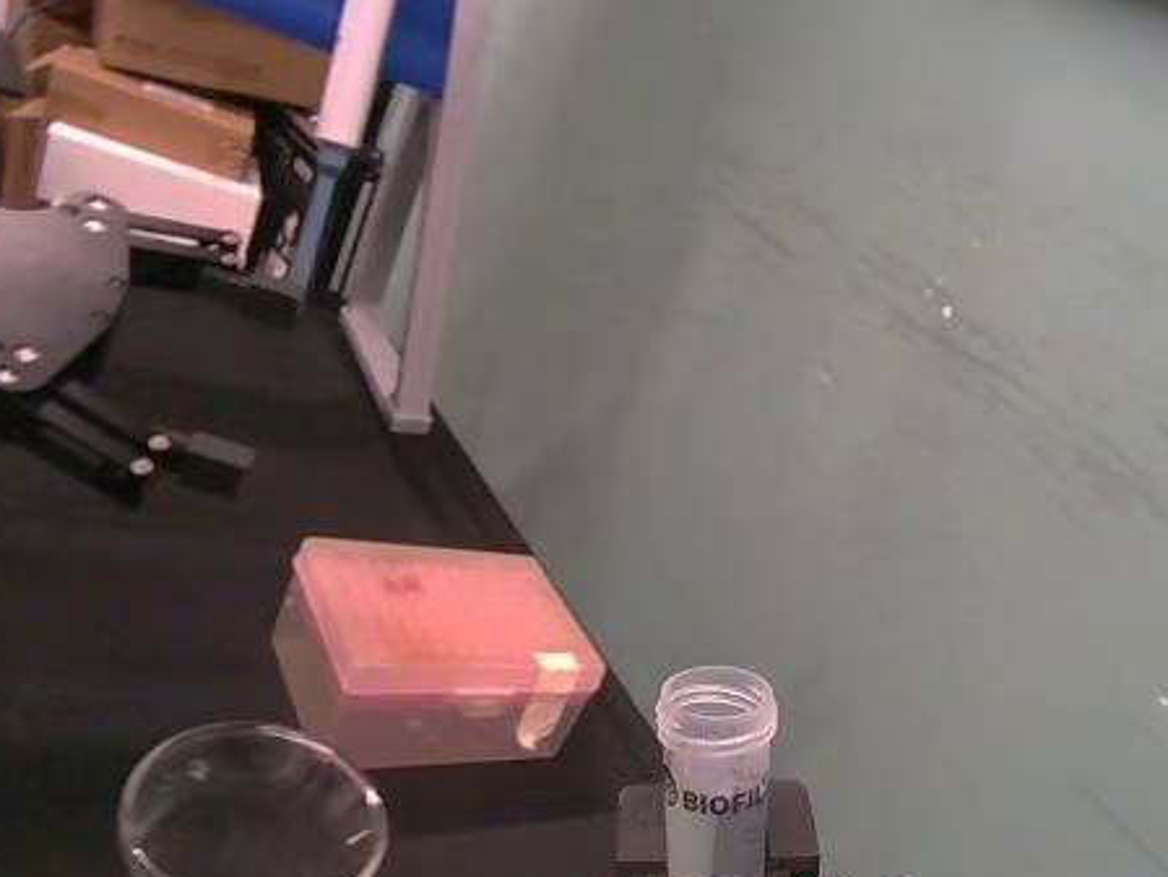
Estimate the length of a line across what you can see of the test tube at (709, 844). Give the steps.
Physical size ≈ 1.4 cm
Edge pixels: (667, 844), (763, 844)
Size in pixels = 763 - 667 = 96 px
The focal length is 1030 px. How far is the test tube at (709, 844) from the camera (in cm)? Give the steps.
Depth = focal length · physical size / size in pixels = 1030 · 1.4 / 96 = 15.0 cm
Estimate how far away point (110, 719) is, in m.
0.373
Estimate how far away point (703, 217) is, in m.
1.048
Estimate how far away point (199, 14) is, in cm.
148.0
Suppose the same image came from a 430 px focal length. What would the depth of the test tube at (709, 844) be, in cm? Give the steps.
Depth = focal length · physical size / size in pixels = 430 · 1.4 / 96 = 6.3 cm
